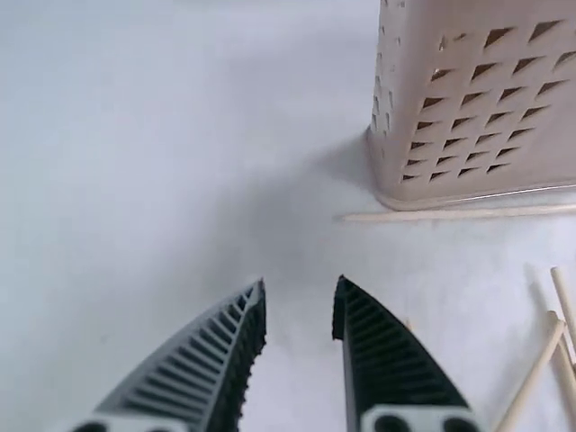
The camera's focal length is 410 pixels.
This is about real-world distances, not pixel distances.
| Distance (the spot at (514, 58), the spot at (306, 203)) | 141 millimetres |
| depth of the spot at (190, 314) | 238 millimetres |
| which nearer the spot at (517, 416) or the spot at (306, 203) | The spot at (517, 416) |
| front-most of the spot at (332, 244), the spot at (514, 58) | The spot at (514, 58) |
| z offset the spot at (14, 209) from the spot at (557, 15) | 152 millimetres |
